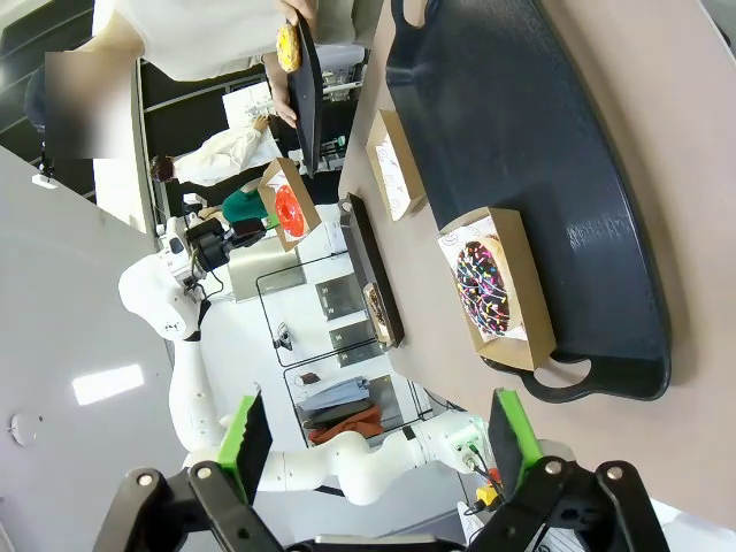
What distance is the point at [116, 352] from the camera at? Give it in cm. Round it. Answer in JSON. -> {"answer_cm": 283}
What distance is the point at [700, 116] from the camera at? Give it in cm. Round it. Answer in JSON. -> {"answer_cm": 15}
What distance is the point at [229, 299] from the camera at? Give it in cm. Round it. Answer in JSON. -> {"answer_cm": 445}
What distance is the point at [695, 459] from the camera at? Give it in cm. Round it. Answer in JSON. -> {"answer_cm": 20}
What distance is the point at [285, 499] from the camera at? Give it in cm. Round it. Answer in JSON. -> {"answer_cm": 393}
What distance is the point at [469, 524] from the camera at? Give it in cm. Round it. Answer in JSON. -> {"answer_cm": 113}
